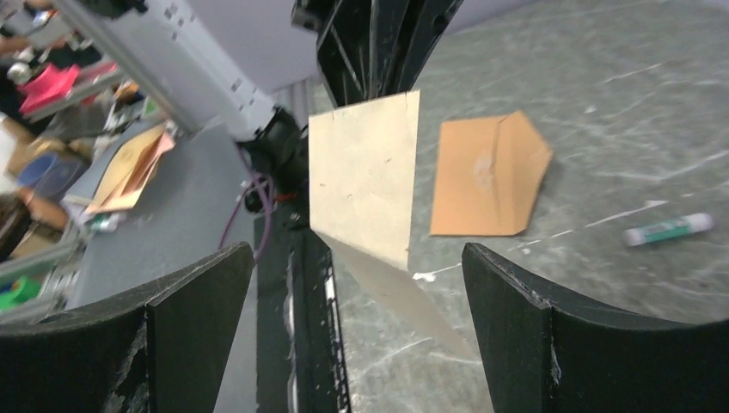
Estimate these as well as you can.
camera-to-point [634, 303] distance (cm) = 39.9
far object point [269, 67] vs point [6, 157] = point [6, 157]
point [26, 280] depth (from camera) (cm) = 73.2
point [540, 187] range from camera (cm) = 51.3
point [670, 134] distance from lens (cm) = 49.8
depth of point [138, 277] (cm) = 64.6
